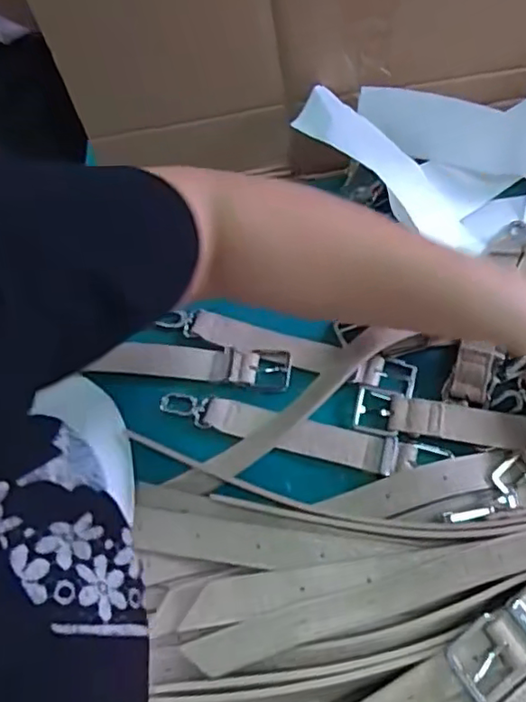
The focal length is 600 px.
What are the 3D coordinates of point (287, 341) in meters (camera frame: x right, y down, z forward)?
(0.022, -0.010, 0.475)

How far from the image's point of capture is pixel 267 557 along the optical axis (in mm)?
394

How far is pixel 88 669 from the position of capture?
0.868ft

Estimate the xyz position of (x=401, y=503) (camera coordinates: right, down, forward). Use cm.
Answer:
(9.5, 9.9, 40.5)

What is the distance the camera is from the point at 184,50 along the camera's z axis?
49.8 centimetres

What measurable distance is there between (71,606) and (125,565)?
0.034 m

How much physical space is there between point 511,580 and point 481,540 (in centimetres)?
2.9

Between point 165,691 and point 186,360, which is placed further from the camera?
point 186,360

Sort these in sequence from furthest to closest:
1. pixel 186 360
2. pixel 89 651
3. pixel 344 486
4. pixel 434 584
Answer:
pixel 186 360
pixel 344 486
pixel 434 584
pixel 89 651

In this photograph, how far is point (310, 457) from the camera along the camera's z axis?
1.436 feet

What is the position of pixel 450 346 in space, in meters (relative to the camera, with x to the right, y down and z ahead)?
(0.148, -0.004, 0.455)

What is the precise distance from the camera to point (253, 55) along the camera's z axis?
510 millimetres

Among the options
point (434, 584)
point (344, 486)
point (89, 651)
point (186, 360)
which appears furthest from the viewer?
point (186, 360)

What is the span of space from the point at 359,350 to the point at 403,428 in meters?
0.063

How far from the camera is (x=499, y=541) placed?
1.192 feet

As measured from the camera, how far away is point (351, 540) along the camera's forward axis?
1.269 feet

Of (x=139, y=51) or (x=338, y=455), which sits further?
(x=139, y=51)

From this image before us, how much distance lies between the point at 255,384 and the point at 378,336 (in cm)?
10.7

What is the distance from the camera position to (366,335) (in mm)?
424

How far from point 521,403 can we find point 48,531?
1.020ft

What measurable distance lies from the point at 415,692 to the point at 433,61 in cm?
46.1

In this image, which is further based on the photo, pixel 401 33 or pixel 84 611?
pixel 401 33

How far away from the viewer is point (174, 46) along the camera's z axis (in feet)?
1.620
